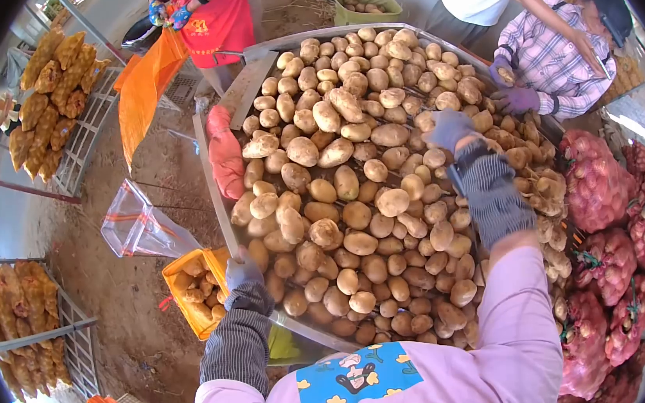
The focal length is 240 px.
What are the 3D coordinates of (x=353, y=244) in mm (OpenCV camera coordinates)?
(68, 95, 525)

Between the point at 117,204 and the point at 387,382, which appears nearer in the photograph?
the point at 387,382

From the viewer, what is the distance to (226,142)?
0.580 meters

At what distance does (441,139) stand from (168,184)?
1.595 m

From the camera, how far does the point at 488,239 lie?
0.313 meters

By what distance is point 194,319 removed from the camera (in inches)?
27.69

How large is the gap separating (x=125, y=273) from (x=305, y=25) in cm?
250.0

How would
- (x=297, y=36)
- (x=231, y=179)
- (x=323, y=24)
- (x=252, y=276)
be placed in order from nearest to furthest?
(x=252, y=276) → (x=231, y=179) → (x=297, y=36) → (x=323, y=24)

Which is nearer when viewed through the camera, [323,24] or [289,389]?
[289,389]

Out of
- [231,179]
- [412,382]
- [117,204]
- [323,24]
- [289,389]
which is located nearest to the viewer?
[412,382]

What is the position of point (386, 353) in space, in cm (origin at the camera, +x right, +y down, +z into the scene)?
(8.9, 21.0, 27.7)

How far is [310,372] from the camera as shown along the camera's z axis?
0.272m

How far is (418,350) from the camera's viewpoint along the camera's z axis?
0.265 metres

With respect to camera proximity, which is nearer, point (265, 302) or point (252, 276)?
point (265, 302)

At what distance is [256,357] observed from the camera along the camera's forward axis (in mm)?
311

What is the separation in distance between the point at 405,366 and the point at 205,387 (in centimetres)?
26.5

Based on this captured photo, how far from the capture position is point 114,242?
0.703m

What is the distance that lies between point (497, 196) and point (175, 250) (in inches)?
43.58

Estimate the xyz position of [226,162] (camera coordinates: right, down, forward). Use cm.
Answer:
(-23.9, -9.9, 56.2)

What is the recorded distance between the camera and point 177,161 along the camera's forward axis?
1.420 metres

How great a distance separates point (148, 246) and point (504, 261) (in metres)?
1.160

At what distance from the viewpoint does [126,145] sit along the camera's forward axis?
0.873 metres

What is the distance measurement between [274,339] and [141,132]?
1.073 meters
